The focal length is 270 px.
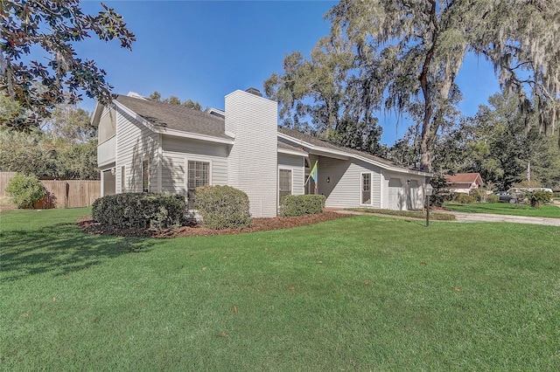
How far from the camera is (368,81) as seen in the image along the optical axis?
17.1m

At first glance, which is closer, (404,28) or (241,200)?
(241,200)

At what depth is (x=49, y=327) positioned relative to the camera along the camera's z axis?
251cm

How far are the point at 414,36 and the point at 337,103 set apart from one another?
35.1 feet

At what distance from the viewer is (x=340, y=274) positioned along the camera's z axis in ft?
13.0

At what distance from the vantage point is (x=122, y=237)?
6.57 m

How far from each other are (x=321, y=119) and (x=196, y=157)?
20.0 m

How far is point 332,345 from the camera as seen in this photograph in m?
2.27

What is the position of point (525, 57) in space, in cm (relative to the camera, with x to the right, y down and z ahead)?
(1277, -671, 1402)

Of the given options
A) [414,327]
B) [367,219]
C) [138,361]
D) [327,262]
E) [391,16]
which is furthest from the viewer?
[391,16]

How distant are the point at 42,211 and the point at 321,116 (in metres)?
22.5

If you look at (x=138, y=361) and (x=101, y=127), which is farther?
(x=101, y=127)

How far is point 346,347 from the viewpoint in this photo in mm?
2230

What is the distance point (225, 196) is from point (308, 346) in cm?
612

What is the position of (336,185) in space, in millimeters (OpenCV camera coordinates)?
(3335, -26, 15930)

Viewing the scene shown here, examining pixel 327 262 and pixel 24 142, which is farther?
pixel 24 142

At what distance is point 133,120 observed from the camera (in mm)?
10180

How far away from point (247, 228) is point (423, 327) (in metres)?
6.12

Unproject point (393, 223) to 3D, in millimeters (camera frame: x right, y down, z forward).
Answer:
(3898, 1279, 9273)

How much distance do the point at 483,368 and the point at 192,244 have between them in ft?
17.2

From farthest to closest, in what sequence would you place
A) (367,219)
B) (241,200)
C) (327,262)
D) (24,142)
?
(24,142)
(367,219)
(241,200)
(327,262)

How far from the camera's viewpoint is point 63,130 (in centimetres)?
2653

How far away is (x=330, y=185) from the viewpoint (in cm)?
1627
